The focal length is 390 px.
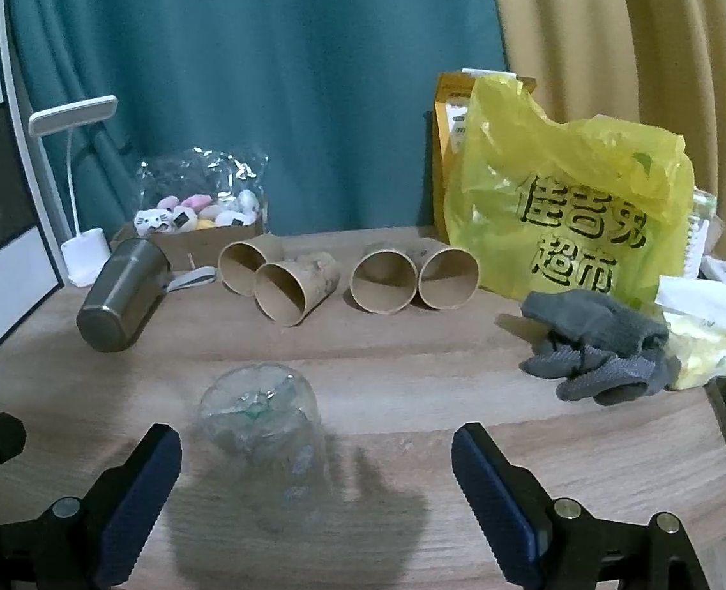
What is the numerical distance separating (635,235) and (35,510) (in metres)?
0.611

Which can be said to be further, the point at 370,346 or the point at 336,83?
the point at 336,83

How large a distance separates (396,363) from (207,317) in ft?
0.784

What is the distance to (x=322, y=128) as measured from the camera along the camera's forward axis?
23.72 inches

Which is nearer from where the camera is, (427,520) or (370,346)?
(427,520)

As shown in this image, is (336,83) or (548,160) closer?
(548,160)

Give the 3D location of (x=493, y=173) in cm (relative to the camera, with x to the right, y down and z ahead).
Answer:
(15.7, -14.4, 43.4)

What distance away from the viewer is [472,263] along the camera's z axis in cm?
41.9

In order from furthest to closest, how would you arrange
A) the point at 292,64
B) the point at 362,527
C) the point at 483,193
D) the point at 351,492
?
1. the point at 292,64
2. the point at 483,193
3. the point at 351,492
4. the point at 362,527

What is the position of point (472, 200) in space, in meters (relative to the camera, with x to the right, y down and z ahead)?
(0.135, -0.115, 0.459)

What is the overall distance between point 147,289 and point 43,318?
0.805 ft

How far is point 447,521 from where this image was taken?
21.4 centimetres

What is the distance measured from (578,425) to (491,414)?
75mm

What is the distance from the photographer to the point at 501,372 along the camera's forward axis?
0.333 meters

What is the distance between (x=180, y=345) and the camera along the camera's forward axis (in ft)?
1.307

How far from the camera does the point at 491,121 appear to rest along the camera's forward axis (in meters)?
0.405

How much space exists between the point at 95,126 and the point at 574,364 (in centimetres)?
73.8

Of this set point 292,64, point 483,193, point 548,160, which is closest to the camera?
point 548,160

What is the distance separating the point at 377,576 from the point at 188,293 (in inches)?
17.40

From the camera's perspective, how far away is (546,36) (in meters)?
0.491

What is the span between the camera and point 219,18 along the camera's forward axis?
1.566 ft

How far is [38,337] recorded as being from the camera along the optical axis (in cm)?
42.5

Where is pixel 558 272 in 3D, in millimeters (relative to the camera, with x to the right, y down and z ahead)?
(216, -27, 396)
